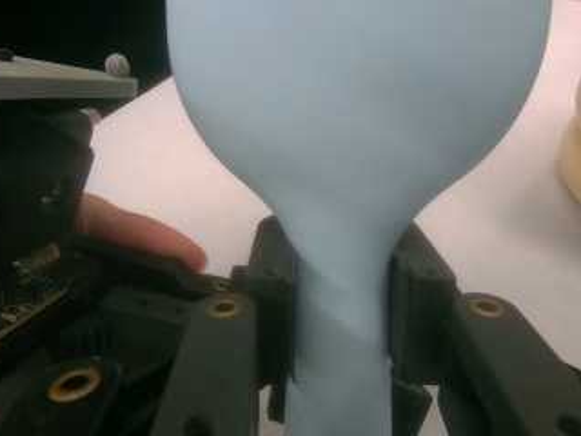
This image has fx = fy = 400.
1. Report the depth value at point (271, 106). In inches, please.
2.8in.
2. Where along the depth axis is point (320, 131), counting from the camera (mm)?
73mm.
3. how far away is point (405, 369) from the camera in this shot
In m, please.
0.077m.
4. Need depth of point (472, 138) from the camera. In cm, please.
7.3cm.
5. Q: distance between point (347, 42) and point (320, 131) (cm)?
1.6cm.
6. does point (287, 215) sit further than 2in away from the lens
Yes.
